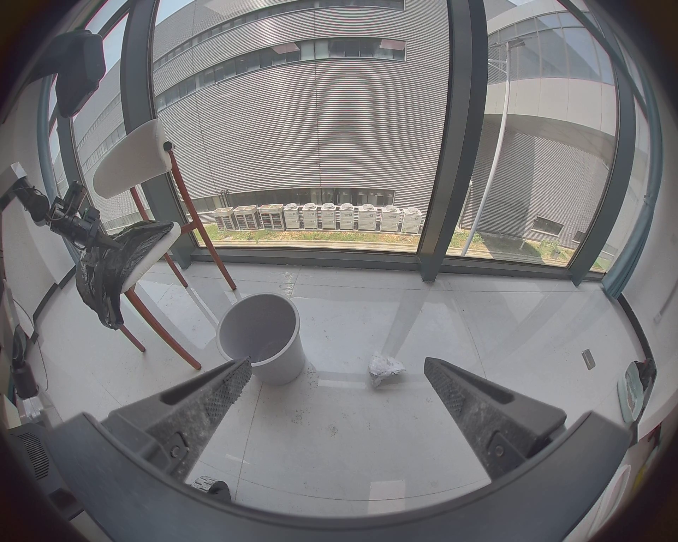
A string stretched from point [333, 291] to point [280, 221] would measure 44.4 centimeters.
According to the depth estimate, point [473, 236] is 82.1 centimeters from the camera.
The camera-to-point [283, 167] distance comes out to 72.2 centimeters.
